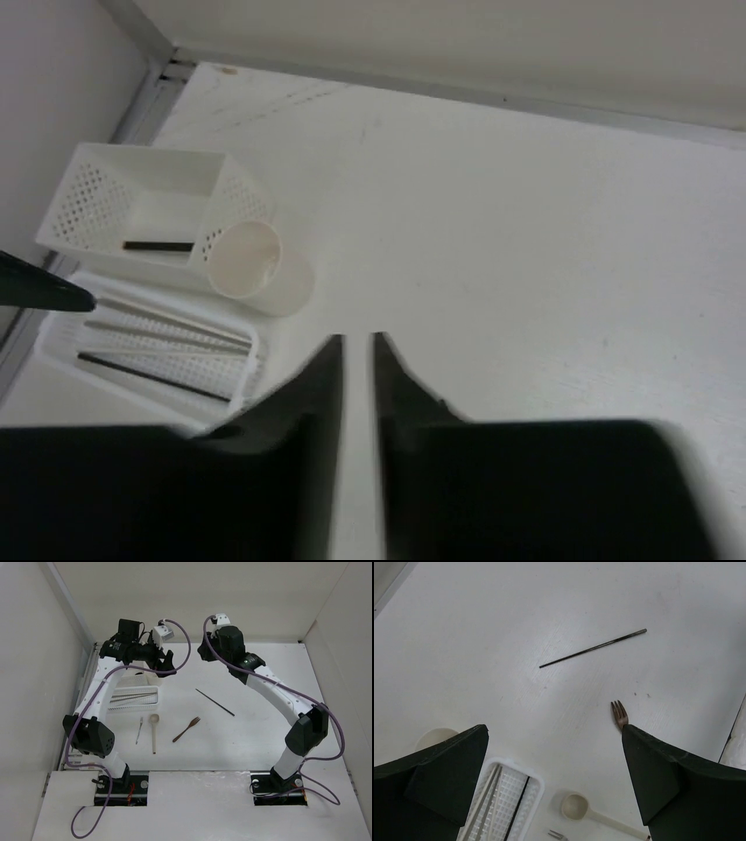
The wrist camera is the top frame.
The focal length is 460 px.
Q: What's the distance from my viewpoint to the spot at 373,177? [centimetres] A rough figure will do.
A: 50
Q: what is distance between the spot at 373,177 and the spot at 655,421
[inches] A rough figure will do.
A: 14
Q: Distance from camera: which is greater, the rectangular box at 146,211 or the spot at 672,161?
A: rectangular box at 146,211
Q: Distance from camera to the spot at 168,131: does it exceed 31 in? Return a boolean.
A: False
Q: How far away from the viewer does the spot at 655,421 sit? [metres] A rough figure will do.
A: 0.36
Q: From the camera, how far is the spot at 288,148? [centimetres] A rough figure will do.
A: 55
